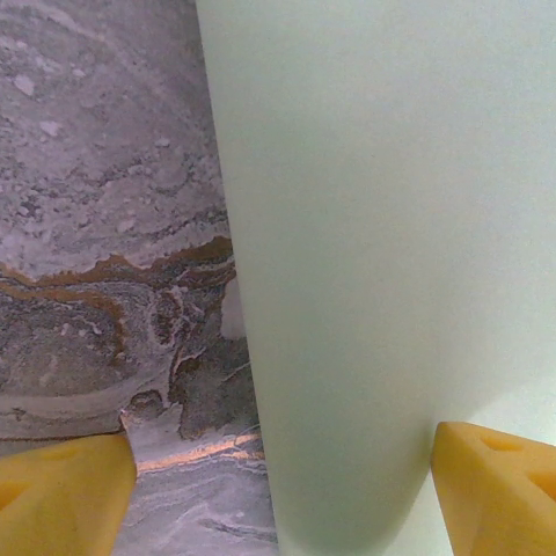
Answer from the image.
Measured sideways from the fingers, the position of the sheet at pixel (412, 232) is 0.025 meters right.
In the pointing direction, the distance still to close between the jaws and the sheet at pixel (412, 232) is 0.010 meters.
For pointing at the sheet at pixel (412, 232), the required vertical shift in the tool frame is up.
